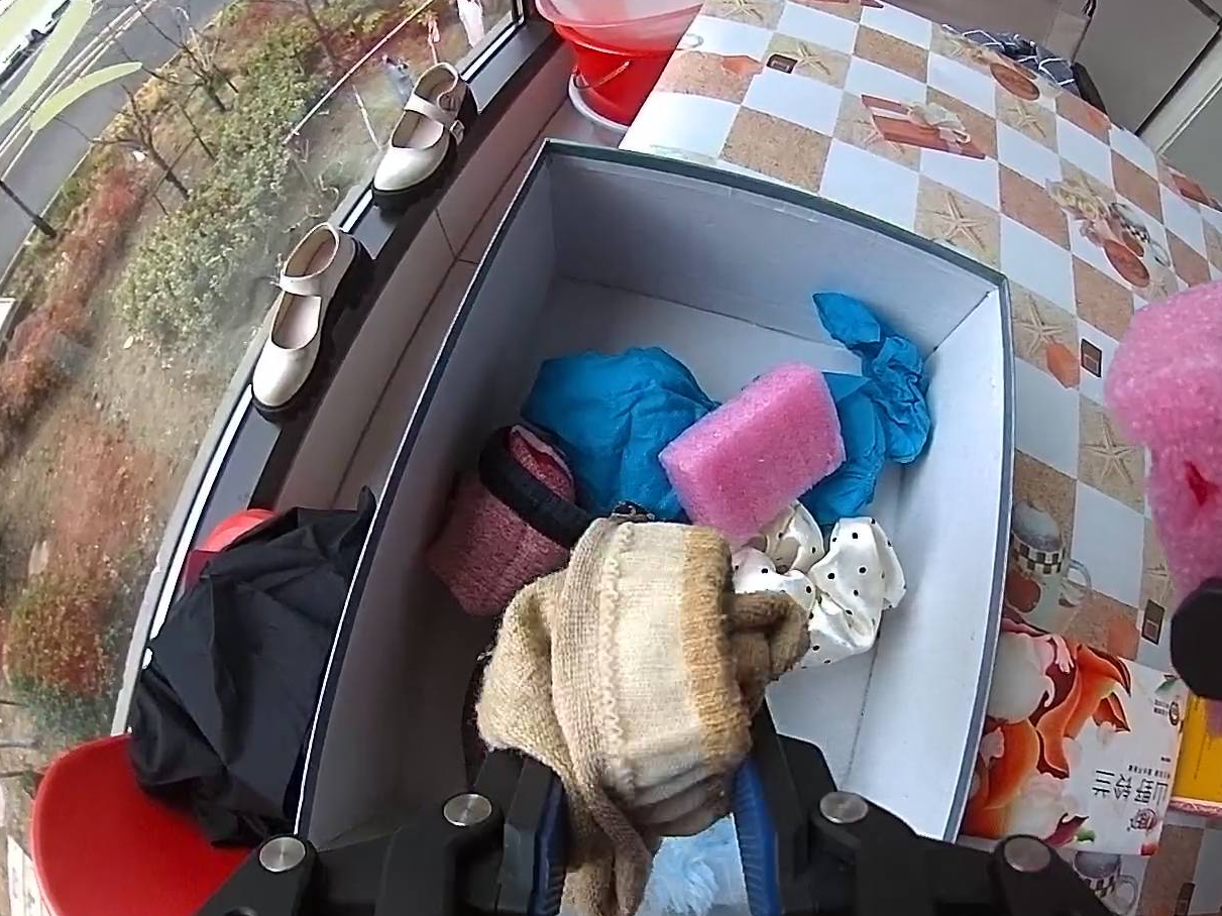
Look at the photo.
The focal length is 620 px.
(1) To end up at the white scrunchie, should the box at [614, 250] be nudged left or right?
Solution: Right
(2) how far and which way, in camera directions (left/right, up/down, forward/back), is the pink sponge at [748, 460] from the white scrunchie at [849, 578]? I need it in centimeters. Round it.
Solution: Left: 4 cm, up: 4 cm, back: 0 cm
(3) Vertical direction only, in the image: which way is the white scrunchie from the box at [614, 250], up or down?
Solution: Down
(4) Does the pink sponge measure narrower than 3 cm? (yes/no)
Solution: No
